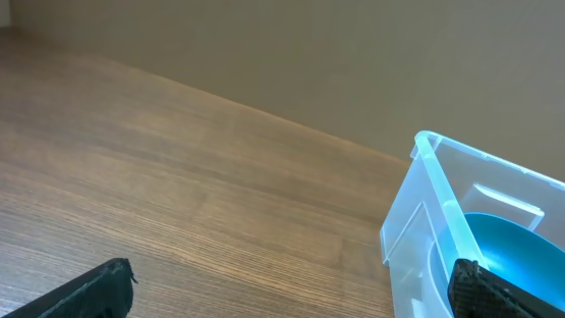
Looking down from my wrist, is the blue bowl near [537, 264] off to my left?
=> no
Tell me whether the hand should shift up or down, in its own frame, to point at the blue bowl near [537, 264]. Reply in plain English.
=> It's down in the gripper's frame.
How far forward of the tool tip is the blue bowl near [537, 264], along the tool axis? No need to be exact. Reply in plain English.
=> 200 mm from the fingertips.
